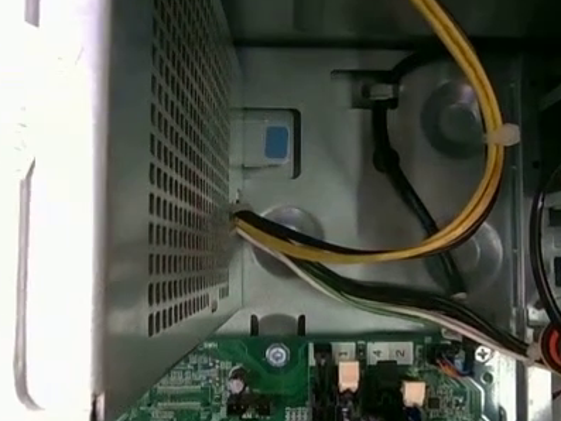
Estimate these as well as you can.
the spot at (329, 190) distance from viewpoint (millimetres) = 211
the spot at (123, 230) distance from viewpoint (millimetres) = 65
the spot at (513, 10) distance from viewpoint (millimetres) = 174
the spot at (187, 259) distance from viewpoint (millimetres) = 104
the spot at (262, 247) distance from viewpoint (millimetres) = 189
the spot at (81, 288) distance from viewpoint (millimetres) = 57
